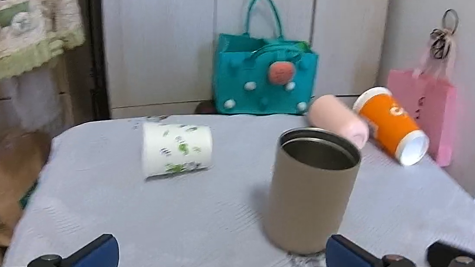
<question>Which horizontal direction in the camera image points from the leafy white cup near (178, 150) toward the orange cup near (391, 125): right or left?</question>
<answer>right</answer>
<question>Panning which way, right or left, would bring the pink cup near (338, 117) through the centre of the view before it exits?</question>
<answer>right</answer>
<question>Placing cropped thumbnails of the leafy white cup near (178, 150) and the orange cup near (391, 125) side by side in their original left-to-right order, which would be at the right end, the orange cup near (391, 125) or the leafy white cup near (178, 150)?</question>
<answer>the orange cup</answer>
